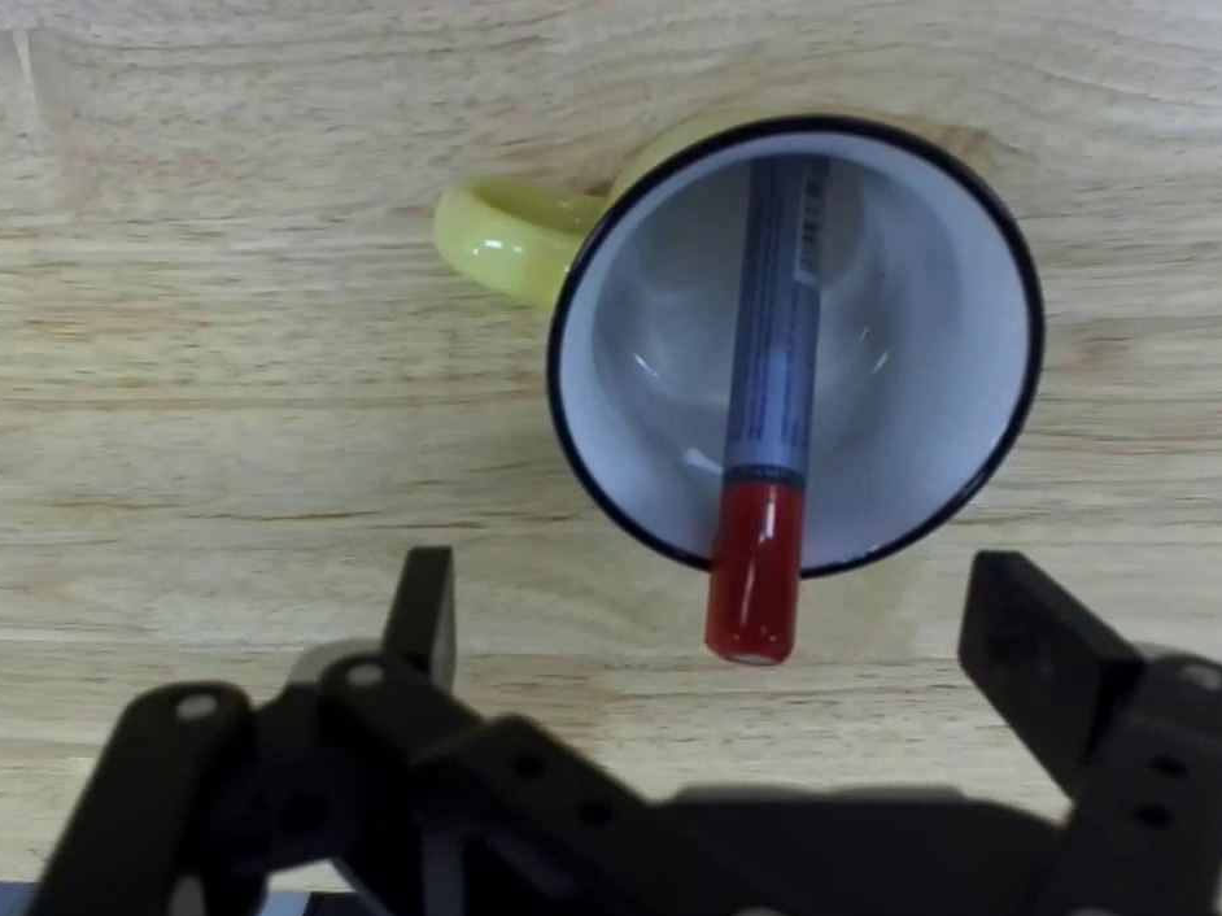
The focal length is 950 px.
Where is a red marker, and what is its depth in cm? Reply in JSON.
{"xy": [771, 402], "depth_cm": 20.4}
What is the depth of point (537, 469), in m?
0.299
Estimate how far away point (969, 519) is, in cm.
29.4
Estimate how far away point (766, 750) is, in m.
0.342
